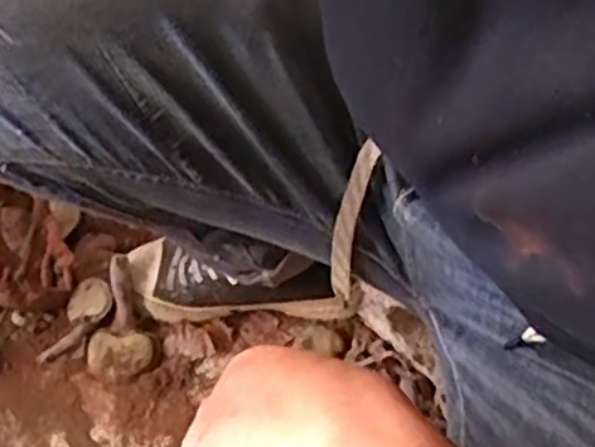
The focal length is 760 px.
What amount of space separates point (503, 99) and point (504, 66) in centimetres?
1.0

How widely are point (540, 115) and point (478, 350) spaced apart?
0.169m

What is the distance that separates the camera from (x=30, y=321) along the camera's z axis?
2.387 feet

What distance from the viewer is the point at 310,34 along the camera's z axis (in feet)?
1.455

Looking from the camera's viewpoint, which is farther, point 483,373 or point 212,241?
point 212,241

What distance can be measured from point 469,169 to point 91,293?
0.524m

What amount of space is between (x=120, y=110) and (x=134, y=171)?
3.5 centimetres

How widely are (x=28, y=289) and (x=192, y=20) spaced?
39.4cm

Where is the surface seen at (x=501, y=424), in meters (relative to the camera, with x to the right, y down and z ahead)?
(0.089, 0.088, 0.330)

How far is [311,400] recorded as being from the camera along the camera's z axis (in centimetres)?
21.9

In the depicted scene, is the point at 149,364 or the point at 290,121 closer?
the point at 290,121

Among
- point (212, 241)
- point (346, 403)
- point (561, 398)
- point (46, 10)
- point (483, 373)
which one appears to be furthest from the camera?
point (212, 241)

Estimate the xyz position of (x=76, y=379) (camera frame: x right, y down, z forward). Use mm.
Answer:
(-202, 143, 700)

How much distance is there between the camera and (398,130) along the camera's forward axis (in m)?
0.272

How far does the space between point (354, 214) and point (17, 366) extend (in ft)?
1.428

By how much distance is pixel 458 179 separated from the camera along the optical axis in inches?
10.31

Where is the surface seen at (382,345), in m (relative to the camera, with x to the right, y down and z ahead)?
(0.075, 0.107, 0.666)

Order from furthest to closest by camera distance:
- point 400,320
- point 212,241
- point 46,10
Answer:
point 400,320 → point 212,241 → point 46,10

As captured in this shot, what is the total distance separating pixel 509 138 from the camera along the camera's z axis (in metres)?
0.242

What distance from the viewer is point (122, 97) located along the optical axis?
1.364 ft

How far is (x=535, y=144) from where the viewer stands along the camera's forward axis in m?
0.234

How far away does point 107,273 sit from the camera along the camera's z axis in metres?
0.739
